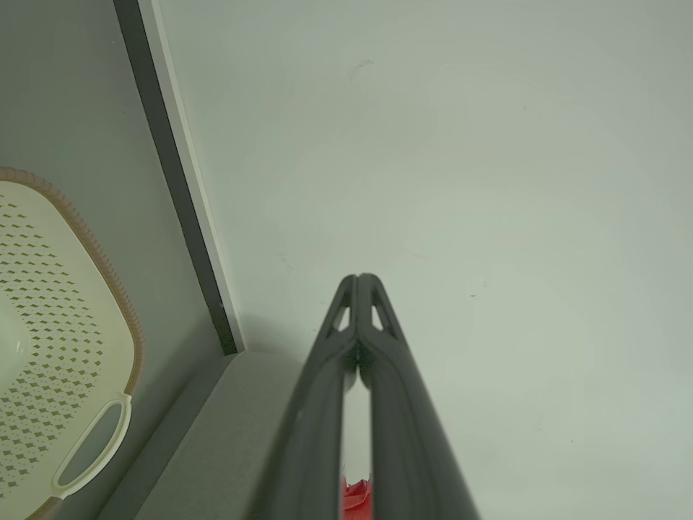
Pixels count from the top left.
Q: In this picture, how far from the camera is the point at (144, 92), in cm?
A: about 56cm
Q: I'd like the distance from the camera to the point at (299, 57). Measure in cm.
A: about 50cm
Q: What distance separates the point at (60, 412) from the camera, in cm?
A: about 38cm
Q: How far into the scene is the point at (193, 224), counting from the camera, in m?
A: about 0.68m
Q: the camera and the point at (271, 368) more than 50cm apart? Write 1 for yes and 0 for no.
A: 1
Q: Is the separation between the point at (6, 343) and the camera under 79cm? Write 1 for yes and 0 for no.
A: 1
